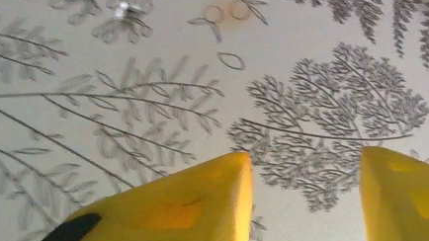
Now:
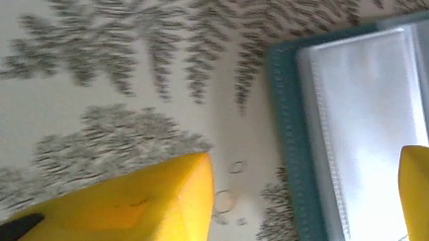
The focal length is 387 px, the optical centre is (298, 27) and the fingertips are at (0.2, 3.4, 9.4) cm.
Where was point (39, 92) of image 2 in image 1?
[307, 17]
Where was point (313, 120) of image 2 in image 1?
out of view
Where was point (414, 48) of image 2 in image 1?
out of view
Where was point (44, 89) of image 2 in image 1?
[311, 16]
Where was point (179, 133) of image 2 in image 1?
[405, 90]
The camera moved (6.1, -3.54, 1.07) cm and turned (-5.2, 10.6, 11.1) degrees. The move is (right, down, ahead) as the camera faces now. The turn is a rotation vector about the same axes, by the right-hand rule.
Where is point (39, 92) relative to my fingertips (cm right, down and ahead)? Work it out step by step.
In image 1: (307, 17)
Lens distortion: small
Corrected for the turn = (307, 17) rotated by (5.2, -10.6, -11.1) degrees = (229, -13)
Disparity in x = 229 - 39 = 190 px
Pixels from centre = 229 - 298 = -69 px
Depth = (focal length * move right - pixels from centre * move ahead) / disparity = (387 * 6.1 - (-69) * 1.07) / 190 = (2360.7 - (-73.83)) / 190 = 2434.53 / 190 = 12.8 cm
Right of the camera = (x - centre x) * depth / focal length = (39 - 298) * 12.8 / 387 = -8.6 cm
Down from the camera = (y - centre y) * depth / focal length = (92 - 27) * 12.8 / 387 = 2.1 cm
From the fingertips = (right, down, depth) - fingertips = (-8.6, 2.1, 12.8) - (0.2, 3.4, 9.4) = (-8.8, -1.3, 3.4) cm
If I closed now, would that point be between the fingertips? no
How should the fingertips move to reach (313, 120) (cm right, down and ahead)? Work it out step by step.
In image 1: out of view, so can't triangulate
Depth by eye: about 15.9 cm
Right of the camera = (x - centre x) * depth / focal length = (313 - 298) * 15.9 / 387 = 0.6 cm
Down from the camera = (y - centre y) * depth / focal length = (120 - 27) * 15.9 / 387 = 3.8 cm
From the fingertips = (right, down, depth) - fingertips = (0.6, 3.8, 15.9) - (0.2, 3.4, 9.4) = (0.4, 0.4, 6.5) cm
If I closed now, would that point be between the fingertips? no
